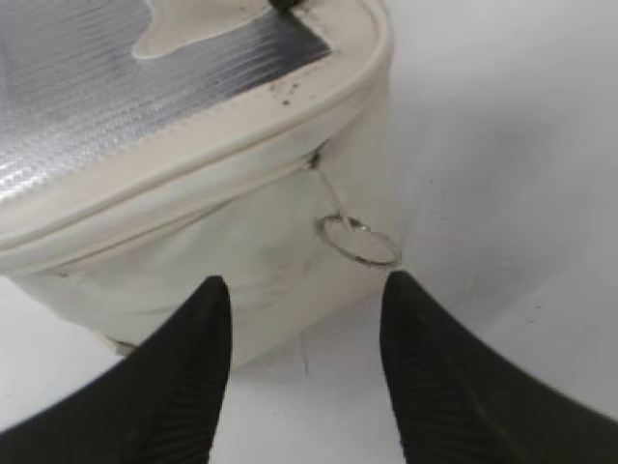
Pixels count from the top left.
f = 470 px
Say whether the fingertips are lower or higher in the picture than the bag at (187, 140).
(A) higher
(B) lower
(B) lower
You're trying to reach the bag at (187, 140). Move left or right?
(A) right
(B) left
(B) left
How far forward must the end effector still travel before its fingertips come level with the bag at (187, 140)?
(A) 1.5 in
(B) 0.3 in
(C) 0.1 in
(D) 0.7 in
(D) 0.7 in
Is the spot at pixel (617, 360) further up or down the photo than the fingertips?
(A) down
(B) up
(A) down
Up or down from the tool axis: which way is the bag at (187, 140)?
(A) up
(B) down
(A) up
